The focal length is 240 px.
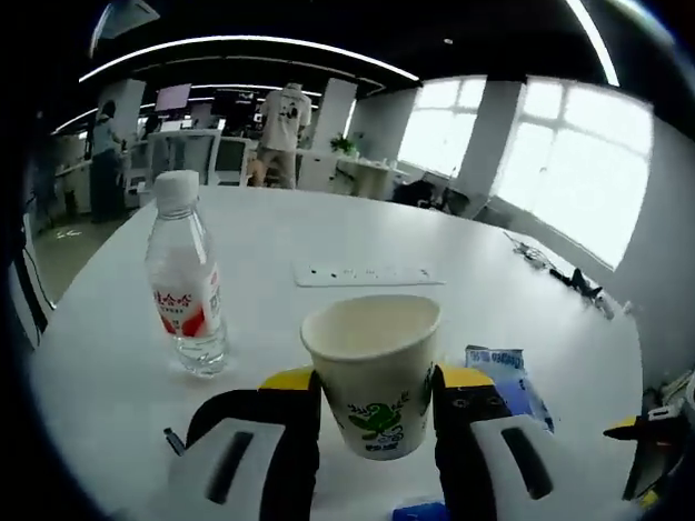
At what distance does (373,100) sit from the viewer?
5.070 metres

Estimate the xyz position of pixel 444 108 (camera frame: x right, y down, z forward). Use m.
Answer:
(1.507, -2.517, 3.026)

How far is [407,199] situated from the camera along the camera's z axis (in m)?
2.476

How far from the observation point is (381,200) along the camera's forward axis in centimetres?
324.5

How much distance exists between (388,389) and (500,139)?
3065 millimetres

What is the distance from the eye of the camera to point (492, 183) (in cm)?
228.0

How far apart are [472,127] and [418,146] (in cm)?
118.1

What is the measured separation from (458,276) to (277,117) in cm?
230.1

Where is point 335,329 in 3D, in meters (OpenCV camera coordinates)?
(-0.005, 0.029, 0.096)

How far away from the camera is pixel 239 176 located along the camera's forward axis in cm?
172.7

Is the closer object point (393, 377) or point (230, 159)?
point (393, 377)

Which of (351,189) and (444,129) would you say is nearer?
(444,129)

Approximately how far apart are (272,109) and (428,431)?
255.8cm

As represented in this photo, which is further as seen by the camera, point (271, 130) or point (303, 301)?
point (271, 130)

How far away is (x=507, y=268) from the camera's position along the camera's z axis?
62.7 centimetres

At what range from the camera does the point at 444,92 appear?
117.30 inches

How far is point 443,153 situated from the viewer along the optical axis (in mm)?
3130

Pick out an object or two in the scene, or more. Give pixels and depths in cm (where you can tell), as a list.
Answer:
- blue packet (505, 376): 22.4 cm
- clear water bottle (185, 289)
- white paper cup (374, 369): 7.5 cm
- round white table (357, 244): 51.2 cm
- white power strip (368, 277): 40.3 cm
